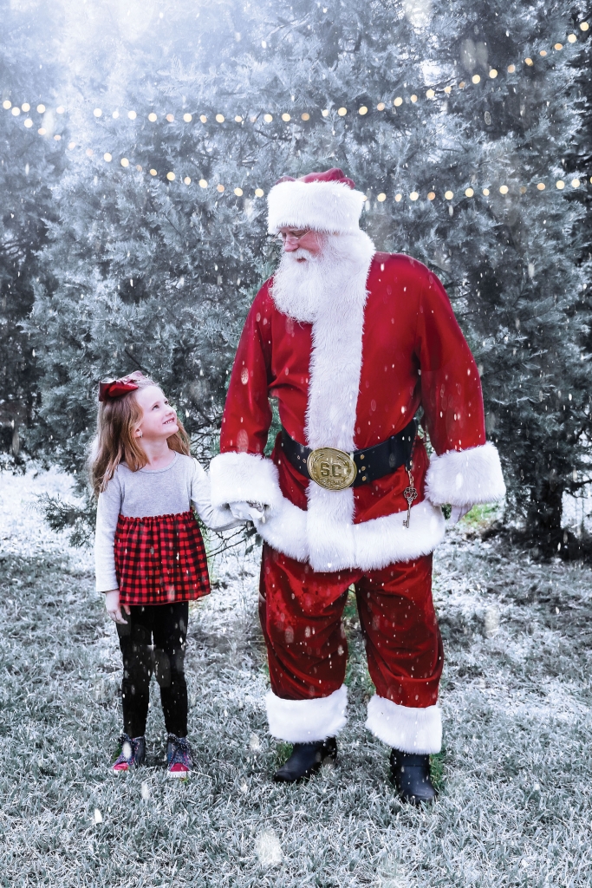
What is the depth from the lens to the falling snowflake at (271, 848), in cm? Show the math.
Edges: (268, 829), (268, 867)
Real size across the line of sight ≈ 12.3 cm
Apparent size = 867 − 829 = 38 px
Focal length ≈ 690 px
Depth = focal length × real size / apparent size = 690 × 12.3 / 38 = 223.3 cm
